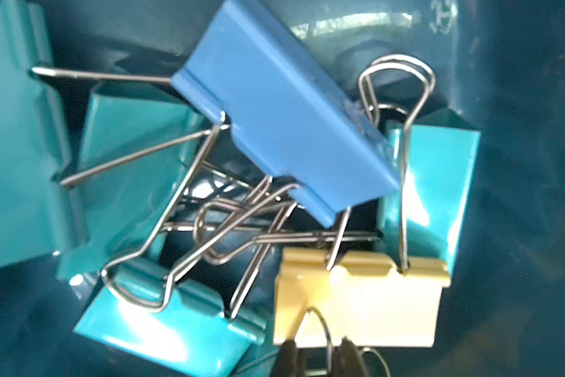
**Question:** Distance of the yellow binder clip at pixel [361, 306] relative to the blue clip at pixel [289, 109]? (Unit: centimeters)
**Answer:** 6.3 cm

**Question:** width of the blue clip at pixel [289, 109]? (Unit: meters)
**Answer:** 0.026 m

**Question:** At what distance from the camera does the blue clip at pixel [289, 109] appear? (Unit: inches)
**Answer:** 3.0 in

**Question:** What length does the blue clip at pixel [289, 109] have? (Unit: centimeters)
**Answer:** 5.0 cm

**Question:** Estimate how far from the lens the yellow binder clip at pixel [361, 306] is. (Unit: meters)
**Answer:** 0.108 m

